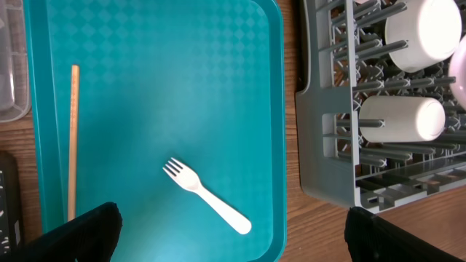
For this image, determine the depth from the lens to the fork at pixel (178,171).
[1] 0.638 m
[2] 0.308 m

2

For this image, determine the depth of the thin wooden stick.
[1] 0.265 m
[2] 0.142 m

1

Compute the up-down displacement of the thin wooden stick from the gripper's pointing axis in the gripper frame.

Up: 0.019 m

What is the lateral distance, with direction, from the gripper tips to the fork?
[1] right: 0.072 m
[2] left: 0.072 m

2

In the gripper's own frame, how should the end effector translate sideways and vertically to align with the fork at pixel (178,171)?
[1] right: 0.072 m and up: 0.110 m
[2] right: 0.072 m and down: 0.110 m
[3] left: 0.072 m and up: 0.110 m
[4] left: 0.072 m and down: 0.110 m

4

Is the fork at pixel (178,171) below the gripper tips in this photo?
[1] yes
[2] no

2

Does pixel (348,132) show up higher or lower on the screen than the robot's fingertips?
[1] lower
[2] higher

2

